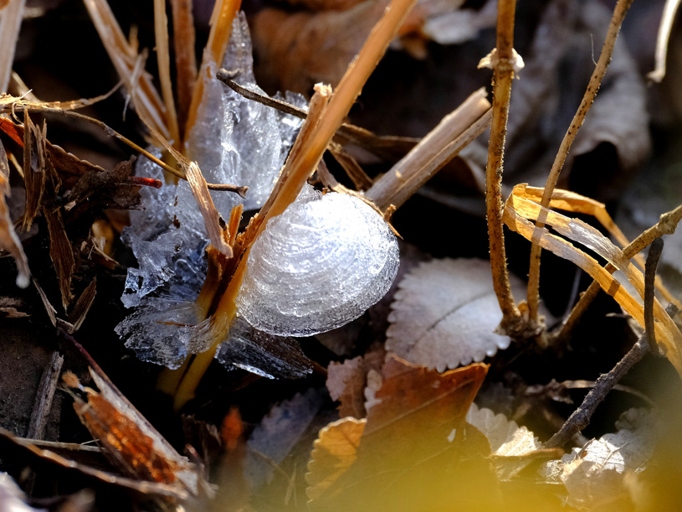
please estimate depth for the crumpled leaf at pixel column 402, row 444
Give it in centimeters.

16.9

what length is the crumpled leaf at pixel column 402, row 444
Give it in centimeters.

4.6

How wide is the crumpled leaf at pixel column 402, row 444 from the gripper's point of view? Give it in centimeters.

3.2

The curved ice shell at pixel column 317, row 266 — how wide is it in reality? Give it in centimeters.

3.6

